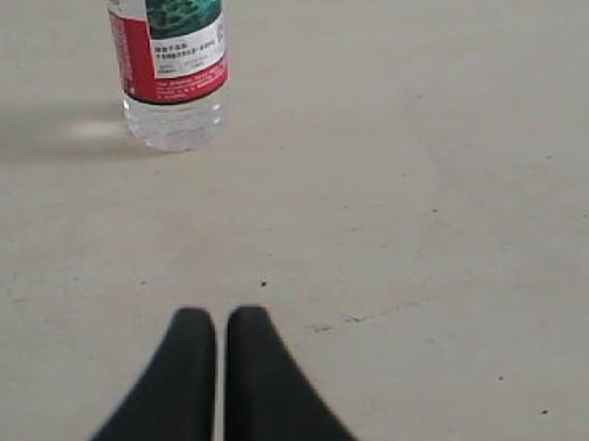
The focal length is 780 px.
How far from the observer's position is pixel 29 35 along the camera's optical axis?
0.595 metres

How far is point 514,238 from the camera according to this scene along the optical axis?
15.69 inches

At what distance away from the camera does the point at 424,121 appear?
1.580 feet

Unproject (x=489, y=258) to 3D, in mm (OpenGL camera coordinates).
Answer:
(92, -18, -387)

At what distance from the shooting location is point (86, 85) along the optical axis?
53.2 centimetres

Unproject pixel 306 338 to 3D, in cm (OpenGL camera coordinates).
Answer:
(0.5, -5.1, -35.1)

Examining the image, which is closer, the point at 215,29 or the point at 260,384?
the point at 260,384

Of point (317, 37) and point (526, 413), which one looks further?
point (317, 37)

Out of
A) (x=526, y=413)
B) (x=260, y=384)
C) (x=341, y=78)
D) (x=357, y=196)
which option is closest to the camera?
(x=260, y=384)

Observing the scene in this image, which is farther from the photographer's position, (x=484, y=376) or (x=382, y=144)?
(x=382, y=144)

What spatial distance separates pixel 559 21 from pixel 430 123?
168 mm

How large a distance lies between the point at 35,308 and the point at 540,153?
0.930 ft

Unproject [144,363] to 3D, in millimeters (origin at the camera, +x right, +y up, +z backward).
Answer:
(-65, -62, -342)

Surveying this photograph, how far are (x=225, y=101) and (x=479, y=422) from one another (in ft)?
0.812

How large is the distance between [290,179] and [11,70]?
24.7 cm

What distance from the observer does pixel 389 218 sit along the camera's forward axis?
41.2 cm

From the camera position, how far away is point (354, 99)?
50.4cm

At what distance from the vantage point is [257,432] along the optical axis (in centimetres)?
8.4

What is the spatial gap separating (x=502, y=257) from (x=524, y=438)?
0.100 metres

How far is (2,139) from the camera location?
0.483m

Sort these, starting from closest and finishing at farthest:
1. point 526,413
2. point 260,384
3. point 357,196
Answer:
point 260,384, point 526,413, point 357,196

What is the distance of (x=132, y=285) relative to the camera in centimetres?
37.9

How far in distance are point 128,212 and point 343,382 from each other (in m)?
0.159
